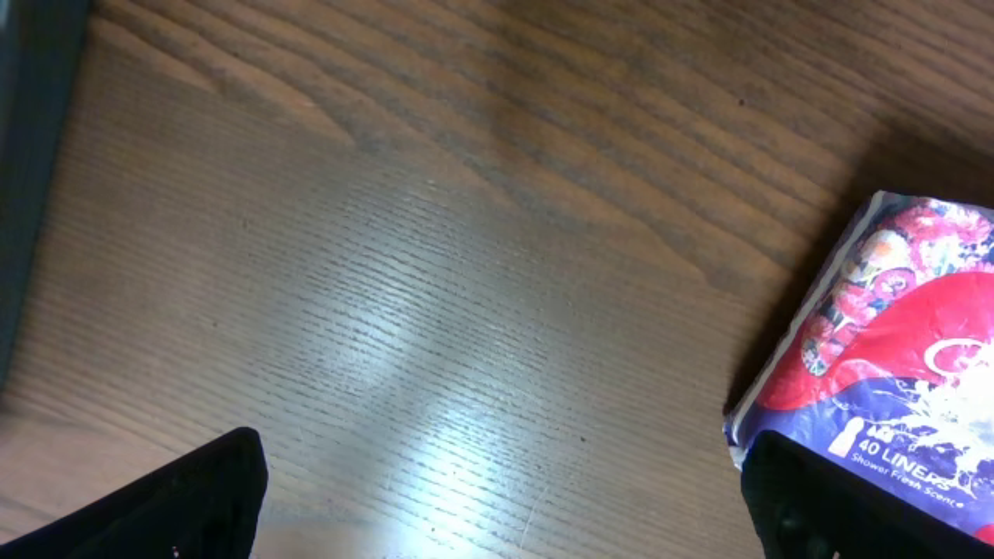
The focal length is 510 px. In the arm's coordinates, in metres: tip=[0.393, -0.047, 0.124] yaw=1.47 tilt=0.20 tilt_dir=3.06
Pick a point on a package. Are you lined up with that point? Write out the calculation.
Package: pixel (872, 388)
Spot straight below the gripper: (498, 282)
Gap right in the picture ~ 0.130 m
Gap up in the picture ~ -0.022 m
Picture right, in the arm's axes = (cos(yaw), sin(yaw)) = (cos(1.47), sin(1.47)) = (0.101, 0.995)
Picture up, in the arm's axes = (-sin(yaw), cos(yaw)) = (-0.995, 0.101)
Move = gap right * picture right + gap up * picture up = 0.130 * (0.101, 0.995) + (-0.022) * (-0.995, 0.101) = (0.035, 0.127) m
Goal = tip + move = (0.393, -0.047) + (0.035, 0.127) = (0.428, 0.080) m
Distance to move = sqrt(0.035**2 + 0.127**2) = 0.132 m
Lined up (within 0.02 m)? 0.132 >= 0.02, so no
